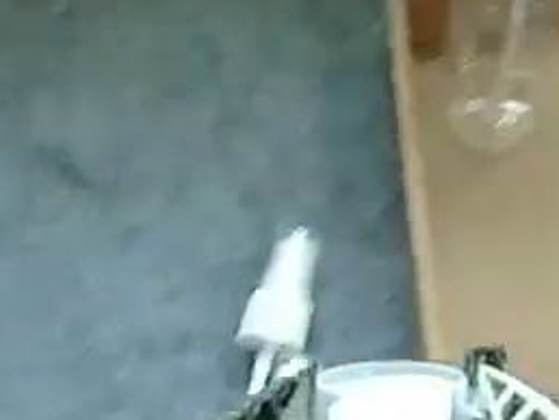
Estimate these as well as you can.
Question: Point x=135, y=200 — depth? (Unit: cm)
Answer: 36.7 centimeters

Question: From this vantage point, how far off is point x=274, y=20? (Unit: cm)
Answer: 38.9 centimeters

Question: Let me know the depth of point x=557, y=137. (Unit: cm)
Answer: 35.8 centimeters

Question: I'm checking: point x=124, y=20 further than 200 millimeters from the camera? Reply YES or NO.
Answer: YES

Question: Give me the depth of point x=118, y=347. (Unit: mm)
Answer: 347 millimeters

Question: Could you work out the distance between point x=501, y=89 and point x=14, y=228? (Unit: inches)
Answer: 7.2 inches

